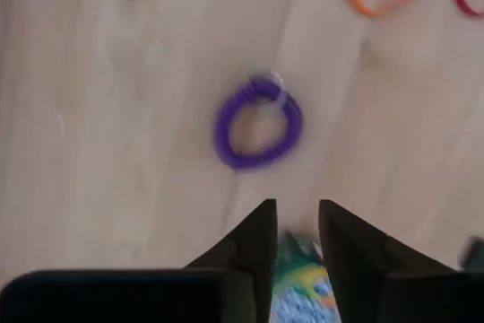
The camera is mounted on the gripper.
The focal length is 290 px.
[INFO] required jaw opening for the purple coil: 0.055m
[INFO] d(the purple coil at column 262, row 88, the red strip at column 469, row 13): 0.130m
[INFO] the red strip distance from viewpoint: 0.168m
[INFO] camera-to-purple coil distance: 0.163m
